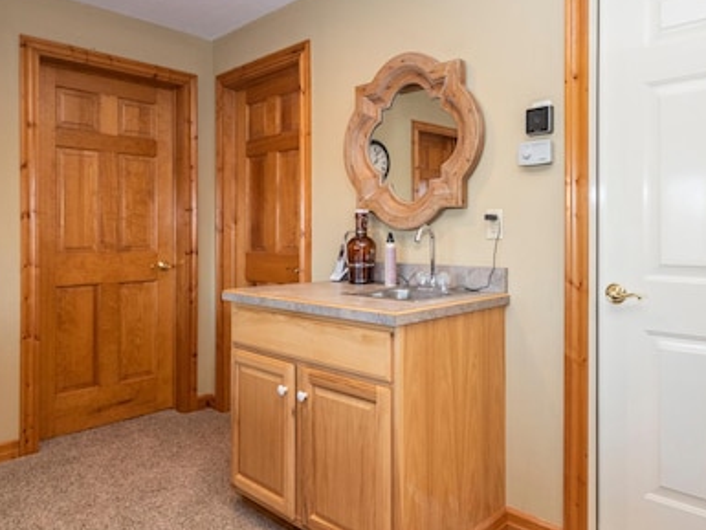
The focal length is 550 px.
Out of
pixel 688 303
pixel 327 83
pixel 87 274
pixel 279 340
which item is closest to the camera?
pixel 688 303

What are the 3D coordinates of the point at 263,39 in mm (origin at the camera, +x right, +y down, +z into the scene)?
(-501, -1298, 3155)

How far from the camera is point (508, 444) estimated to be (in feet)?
6.59

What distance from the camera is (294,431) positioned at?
1.95 meters

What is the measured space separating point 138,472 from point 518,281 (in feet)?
6.51

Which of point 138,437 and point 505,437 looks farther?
point 138,437

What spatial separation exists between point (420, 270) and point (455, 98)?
2.34 feet

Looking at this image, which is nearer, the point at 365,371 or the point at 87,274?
the point at 365,371

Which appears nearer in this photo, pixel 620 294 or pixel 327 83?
pixel 620 294

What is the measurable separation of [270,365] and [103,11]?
2355 millimetres

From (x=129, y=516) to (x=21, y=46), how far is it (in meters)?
2.32

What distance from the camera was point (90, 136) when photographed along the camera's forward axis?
3.25m

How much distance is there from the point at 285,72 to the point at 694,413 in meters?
2.62

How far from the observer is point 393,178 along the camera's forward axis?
238cm

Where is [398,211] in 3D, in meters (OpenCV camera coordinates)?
(0.21, -0.23, 2.33)

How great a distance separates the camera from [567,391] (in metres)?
1.82

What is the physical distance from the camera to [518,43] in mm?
1930

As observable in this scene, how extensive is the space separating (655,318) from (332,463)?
3.79 feet

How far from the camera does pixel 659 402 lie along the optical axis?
1698mm

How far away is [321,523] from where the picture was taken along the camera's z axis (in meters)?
1.86

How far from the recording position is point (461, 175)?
2.06 meters

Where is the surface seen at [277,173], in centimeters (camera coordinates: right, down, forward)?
(-43, -55, 327)

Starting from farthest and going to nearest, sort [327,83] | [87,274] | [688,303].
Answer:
[87,274] → [327,83] → [688,303]
